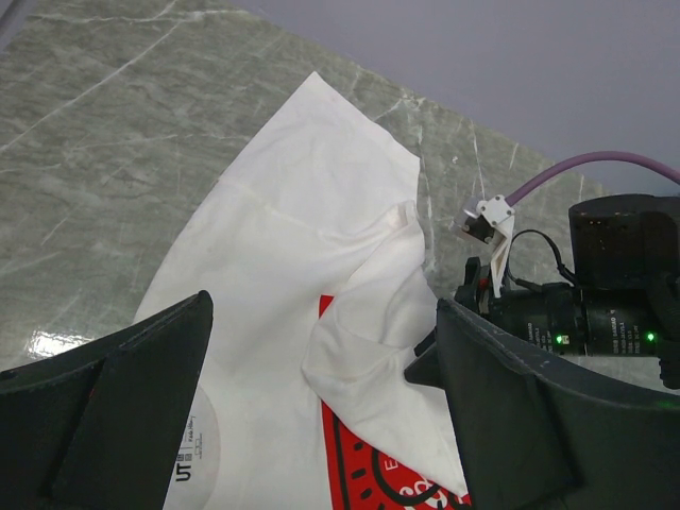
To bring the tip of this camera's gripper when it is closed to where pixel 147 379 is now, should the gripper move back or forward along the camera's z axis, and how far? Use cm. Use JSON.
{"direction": "back", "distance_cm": 4.8}

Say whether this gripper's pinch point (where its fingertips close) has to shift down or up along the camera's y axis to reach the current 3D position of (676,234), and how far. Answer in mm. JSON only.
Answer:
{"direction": "up", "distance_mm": 33}

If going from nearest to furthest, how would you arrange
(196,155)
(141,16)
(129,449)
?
1. (129,449)
2. (196,155)
3. (141,16)

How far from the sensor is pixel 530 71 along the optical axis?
549 mm

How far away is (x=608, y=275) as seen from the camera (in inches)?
11.49

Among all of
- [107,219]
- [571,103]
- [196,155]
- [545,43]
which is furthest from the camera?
[571,103]

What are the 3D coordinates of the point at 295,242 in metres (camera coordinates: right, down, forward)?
(-0.043, -0.015, 0.424)

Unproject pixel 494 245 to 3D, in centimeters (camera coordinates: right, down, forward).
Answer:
(12.4, -0.9, 33.0)

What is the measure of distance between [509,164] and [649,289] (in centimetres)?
38.8

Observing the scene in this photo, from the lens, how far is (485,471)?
3.93 inches

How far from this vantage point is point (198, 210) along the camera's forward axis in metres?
0.395

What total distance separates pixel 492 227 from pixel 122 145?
338 millimetres

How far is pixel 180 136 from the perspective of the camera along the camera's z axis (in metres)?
0.414

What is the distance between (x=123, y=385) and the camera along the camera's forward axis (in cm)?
9.1

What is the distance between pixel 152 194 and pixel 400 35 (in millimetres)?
365

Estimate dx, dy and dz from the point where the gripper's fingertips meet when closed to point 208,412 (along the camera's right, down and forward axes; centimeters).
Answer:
(-10.0, 10.9, 18.8)

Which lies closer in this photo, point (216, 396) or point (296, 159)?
point (216, 396)

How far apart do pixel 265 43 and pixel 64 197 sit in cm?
29.8

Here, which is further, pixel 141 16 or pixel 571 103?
pixel 571 103

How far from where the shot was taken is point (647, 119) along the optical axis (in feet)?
1.957

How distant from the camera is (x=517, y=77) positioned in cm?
56.0

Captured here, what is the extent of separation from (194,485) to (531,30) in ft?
1.956

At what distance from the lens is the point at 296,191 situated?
448mm

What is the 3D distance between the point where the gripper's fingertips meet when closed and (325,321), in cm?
25.8

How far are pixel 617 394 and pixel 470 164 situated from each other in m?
0.565

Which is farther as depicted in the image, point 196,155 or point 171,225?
point 196,155

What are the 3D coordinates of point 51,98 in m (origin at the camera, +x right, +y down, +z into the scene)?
(-0.261, -0.145, 0.373)
